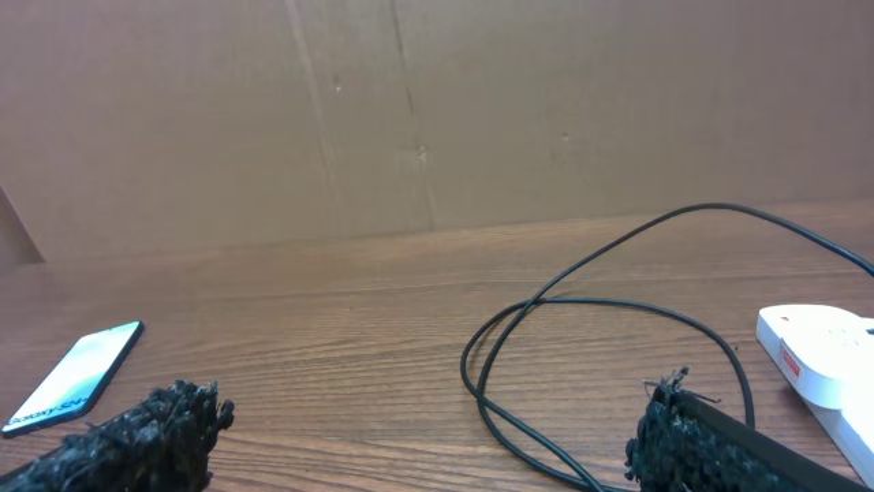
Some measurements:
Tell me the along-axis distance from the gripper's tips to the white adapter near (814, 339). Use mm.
159 mm
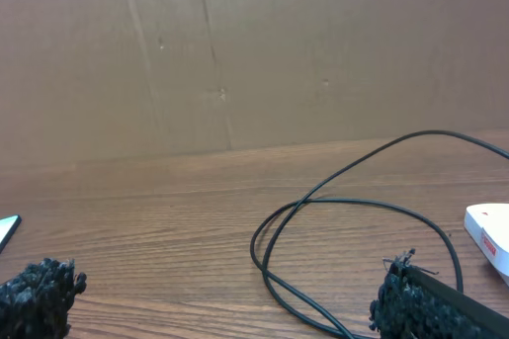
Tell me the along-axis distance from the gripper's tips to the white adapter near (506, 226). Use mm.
162 mm
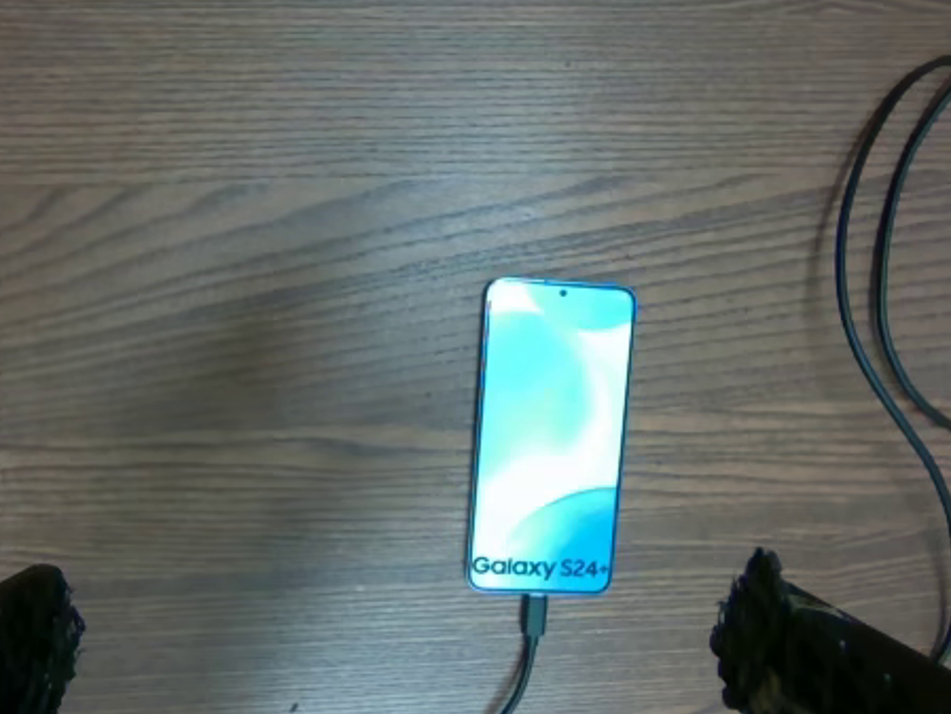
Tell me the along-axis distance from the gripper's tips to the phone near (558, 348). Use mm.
238 mm
